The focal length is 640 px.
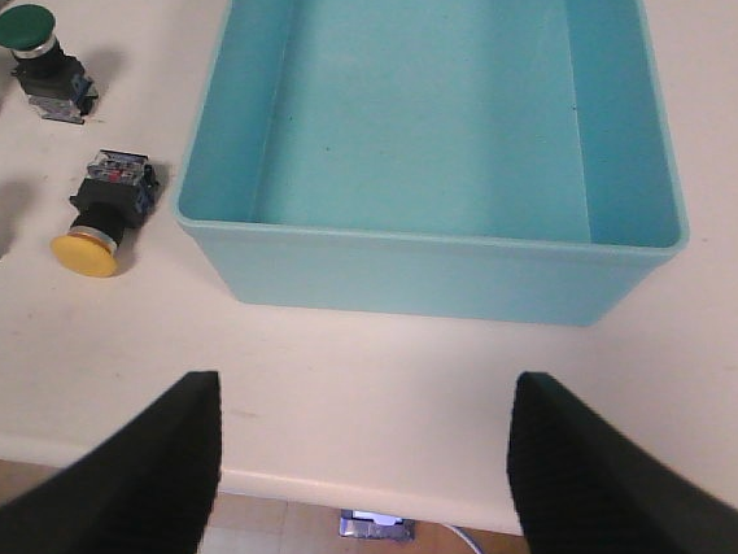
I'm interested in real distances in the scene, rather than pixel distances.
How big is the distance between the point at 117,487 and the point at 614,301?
308 mm

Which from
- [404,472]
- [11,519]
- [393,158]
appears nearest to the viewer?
[11,519]

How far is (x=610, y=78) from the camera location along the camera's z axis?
393mm

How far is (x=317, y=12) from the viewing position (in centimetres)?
50.3

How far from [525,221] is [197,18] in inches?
12.10

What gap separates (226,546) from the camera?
3.469 feet

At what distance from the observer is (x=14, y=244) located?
15.98 inches

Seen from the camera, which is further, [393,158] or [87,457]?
[393,158]

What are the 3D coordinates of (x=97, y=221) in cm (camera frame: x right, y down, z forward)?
(-16.2, -3.3, 38.2)

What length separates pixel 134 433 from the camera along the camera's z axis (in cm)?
8.9

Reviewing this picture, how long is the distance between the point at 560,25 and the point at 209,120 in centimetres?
30.4

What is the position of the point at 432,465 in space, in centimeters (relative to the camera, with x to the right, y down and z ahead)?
(3.4, 10.1, 34.6)

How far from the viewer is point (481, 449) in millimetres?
350

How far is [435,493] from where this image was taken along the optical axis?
339mm

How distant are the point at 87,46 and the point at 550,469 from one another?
0.507m

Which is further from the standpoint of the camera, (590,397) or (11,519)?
(590,397)

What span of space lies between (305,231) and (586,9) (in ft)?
0.958

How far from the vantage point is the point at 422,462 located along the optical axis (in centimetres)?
34.7

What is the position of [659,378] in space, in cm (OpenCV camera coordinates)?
(16.5, 5.7, 36.8)

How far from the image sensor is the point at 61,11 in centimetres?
51.0

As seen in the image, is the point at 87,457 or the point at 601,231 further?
the point at 601,231

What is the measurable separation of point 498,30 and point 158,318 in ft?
1.084

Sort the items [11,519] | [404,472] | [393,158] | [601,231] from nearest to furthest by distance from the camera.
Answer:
[11,519], [404,472], [601,231], [393,158]
